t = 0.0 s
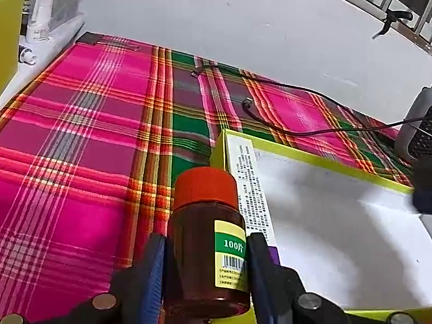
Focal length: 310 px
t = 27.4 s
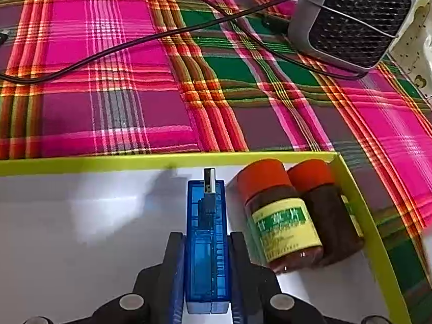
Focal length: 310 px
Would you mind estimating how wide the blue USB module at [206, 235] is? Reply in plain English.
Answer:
The blue USB module at [206, 235] is approximately 1.6 cm in width.
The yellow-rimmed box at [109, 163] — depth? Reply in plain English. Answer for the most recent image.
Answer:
In camera coordinates, the yellow-rimmed box at [109, 163] has a depth of 13.6 cm.
